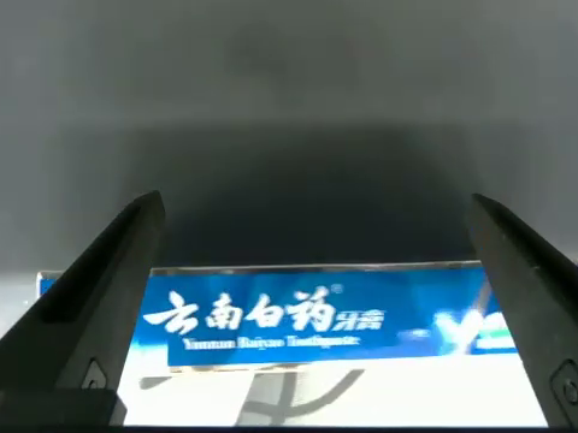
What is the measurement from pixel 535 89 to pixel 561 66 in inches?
0.72

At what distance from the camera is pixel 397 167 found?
0.19 metres

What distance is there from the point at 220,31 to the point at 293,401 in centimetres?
17.8

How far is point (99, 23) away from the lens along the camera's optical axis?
196mm

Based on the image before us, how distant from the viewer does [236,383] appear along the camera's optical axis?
6.91 inches

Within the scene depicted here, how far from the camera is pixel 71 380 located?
7.2cm

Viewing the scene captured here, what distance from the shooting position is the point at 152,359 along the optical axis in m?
0.16

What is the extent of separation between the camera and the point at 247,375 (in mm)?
176

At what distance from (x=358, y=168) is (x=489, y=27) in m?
0.10

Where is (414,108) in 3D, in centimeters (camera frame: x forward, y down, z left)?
(19.5, -5.2, -6.1)

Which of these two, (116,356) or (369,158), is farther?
(369,158)

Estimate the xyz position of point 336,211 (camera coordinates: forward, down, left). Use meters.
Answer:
(0.187, -0.002, -0.022)

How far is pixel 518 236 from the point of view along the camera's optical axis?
10.3 cm

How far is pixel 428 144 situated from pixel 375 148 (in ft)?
0.09

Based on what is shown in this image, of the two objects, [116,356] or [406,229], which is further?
[406,229]

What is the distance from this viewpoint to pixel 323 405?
0.577ft

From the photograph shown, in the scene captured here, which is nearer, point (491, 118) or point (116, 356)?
point (116, 356)
